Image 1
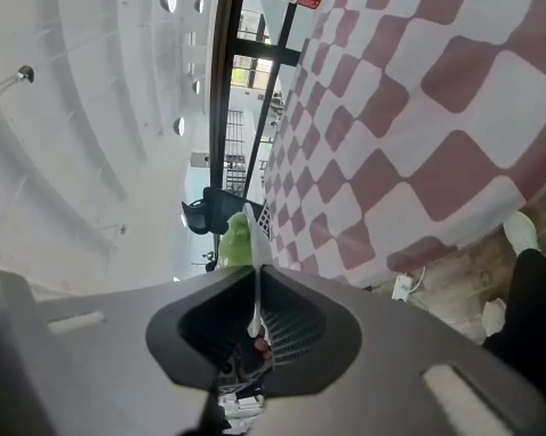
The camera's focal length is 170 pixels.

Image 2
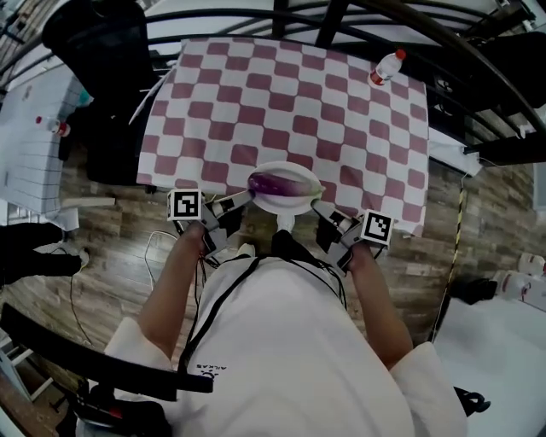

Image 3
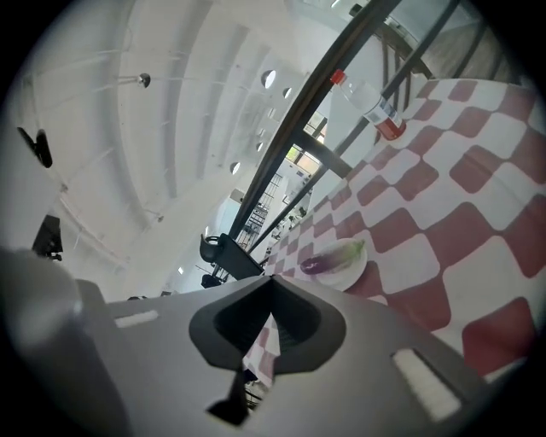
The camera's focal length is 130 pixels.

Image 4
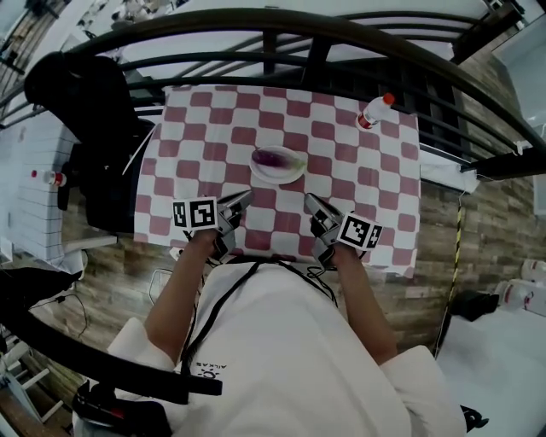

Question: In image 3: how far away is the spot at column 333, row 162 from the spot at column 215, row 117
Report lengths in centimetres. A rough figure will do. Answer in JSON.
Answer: {"value_cm": 479}

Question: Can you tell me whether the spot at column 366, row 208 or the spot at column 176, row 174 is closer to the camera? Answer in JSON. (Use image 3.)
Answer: {"value": "spot at column 366, row 208"}

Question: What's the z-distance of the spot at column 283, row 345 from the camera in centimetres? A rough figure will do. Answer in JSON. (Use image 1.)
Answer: {"value_cm": 9}

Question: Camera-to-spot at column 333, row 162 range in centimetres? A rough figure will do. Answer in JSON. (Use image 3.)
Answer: {"value_cm": 51}

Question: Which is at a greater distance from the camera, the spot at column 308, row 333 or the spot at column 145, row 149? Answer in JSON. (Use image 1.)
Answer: {"value": "spot at column 145, row 149"}

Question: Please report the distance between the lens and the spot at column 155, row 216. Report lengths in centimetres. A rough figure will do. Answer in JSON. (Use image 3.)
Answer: {"value_cm": 317}

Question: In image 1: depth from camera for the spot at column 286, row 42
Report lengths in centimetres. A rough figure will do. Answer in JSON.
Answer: {"value_cm": 45}

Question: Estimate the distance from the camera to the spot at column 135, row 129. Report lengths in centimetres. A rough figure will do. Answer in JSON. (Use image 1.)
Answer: {"value_cm": 345}

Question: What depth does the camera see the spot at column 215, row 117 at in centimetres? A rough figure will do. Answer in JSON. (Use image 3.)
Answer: {"value_cm": 346}

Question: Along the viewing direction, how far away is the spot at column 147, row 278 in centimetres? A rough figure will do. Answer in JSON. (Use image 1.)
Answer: {"value_cm": 371}

